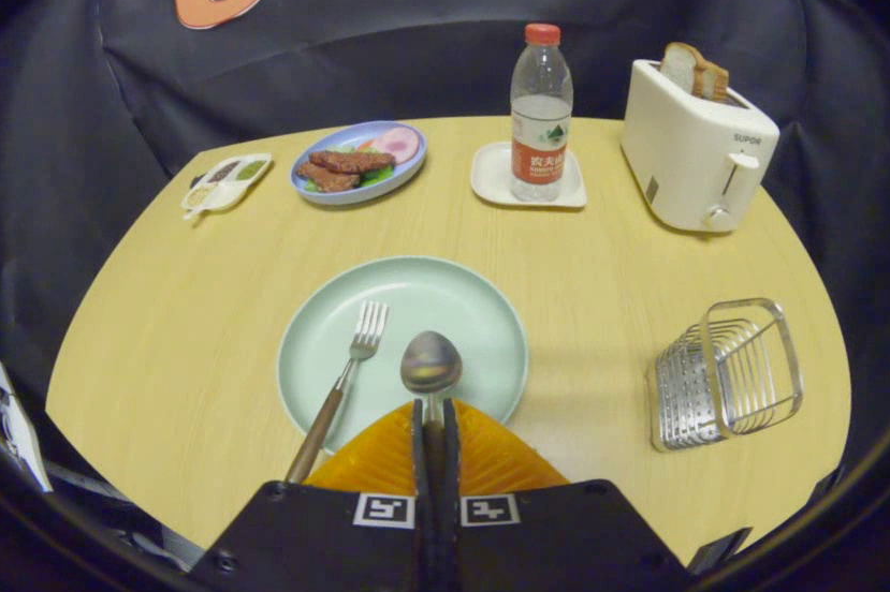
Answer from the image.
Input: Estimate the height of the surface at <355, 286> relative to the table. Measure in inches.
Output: 0.7 inches
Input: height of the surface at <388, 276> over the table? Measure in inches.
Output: 0.7 inches
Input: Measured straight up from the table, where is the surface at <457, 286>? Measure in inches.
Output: 0.6 inches
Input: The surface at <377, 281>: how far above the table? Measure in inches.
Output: 0.6 inches
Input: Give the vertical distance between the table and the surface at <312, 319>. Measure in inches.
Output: 0.7 inches
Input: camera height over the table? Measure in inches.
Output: 10.9 inches
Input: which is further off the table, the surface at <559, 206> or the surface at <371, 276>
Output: The surface at <371, 276>
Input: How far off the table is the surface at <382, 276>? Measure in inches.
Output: 0.7 inches
